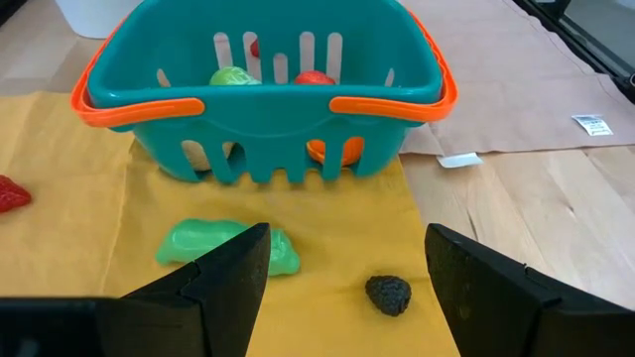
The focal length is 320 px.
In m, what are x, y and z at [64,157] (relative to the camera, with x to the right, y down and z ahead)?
(-0.213, -0.021, 0.265)

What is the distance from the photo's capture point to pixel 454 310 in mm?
87

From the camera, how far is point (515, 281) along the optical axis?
0.067 metres

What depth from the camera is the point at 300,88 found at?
0.174 meters

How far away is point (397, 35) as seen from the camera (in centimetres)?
26.1

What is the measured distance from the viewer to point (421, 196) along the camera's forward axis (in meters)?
0.266

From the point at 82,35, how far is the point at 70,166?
230 millimetres

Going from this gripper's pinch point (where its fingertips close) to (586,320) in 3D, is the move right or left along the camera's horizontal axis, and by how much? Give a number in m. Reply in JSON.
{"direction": "right", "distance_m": 0.031}

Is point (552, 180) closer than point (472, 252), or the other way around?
point (472, 252)

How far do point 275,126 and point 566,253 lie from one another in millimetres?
234

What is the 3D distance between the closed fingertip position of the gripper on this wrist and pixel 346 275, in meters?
0.113

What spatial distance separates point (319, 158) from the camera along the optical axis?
0.237 m

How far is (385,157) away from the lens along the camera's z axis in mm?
243

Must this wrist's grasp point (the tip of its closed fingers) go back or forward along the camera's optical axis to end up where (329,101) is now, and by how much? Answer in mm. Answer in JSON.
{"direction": "forward", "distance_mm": 69}

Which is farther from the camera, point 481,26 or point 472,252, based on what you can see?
point 481,26

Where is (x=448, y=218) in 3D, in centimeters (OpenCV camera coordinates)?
(10.2, 2.9, 25.4)

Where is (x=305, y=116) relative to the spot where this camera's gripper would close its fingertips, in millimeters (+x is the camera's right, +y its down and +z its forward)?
(-19, -58, 80)

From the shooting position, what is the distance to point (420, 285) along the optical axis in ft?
0.699

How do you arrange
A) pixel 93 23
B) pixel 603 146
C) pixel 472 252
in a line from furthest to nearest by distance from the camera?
pixel 93 23 > pixel 603 146 > pixel 472 252

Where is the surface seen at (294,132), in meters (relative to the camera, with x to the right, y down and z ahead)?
(-0.017, -0.031, 0.202)

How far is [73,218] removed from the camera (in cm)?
22.9

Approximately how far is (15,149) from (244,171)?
7.90 inches

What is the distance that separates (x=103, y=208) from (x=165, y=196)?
4.4 centimetres

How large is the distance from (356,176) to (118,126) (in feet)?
0.543

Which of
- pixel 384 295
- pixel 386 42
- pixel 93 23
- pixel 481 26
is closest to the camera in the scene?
pixel 384 295

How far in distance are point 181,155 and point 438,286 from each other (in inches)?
7.31
